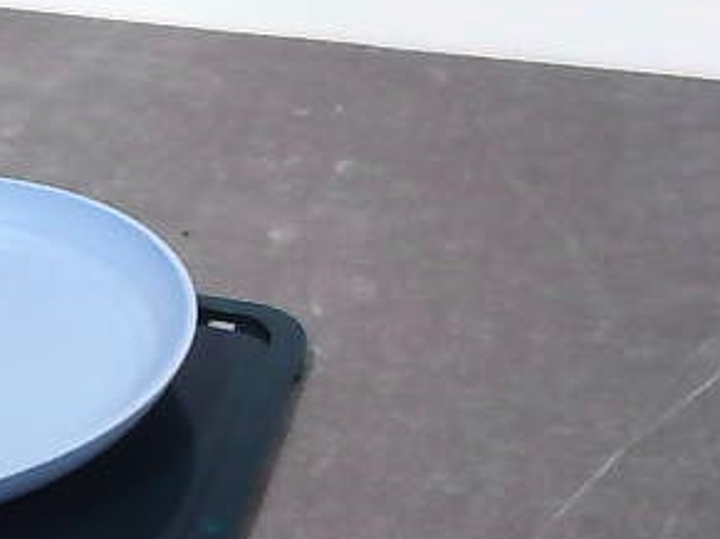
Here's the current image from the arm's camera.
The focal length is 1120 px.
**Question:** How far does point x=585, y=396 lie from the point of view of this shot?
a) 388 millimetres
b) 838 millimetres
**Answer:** a

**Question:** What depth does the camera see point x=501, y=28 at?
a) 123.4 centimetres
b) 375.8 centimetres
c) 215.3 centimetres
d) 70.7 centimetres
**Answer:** d

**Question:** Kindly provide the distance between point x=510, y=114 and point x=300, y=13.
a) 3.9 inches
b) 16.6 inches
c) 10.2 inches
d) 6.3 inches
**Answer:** d

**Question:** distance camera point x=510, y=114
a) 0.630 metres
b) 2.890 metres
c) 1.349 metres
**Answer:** a

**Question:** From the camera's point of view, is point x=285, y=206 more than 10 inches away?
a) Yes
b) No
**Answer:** a

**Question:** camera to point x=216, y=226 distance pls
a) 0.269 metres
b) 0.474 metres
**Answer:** b

